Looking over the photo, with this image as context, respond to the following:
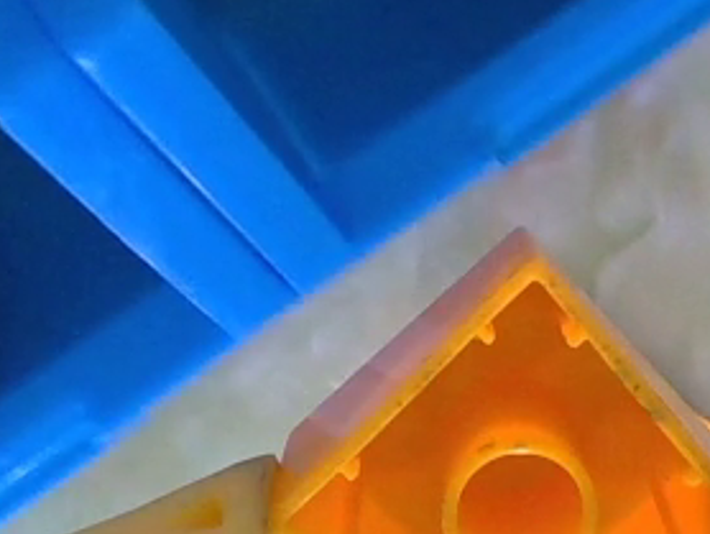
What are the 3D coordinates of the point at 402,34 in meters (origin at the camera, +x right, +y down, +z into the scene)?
(0.011, -0.053, 0.228)

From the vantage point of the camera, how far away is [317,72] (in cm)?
22.9

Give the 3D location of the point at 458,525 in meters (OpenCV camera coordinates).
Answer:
(0.009, 0.021, 0.086)

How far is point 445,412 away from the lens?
88 mm

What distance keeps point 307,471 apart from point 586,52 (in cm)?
11.1

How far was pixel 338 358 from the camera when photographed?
23.1 centimetres

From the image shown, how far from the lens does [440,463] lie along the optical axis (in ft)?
0.29

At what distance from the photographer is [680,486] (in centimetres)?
8.5

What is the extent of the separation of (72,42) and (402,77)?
0.381ft

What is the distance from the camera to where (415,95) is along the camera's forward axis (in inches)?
8.95

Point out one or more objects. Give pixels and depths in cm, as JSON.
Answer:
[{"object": "orange lego", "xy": [514, 522], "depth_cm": 8.7}, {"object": "containers", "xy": [535, 88], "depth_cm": 17.4}]

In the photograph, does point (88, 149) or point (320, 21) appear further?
point (320, 21)

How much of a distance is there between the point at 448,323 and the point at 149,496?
162 mm

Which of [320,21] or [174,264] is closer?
[174,264]

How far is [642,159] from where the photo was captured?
22.6cm

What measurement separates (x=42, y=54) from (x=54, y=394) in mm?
74

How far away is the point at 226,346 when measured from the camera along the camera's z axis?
0.18 m

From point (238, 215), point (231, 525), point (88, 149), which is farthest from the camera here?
point (238, 215)
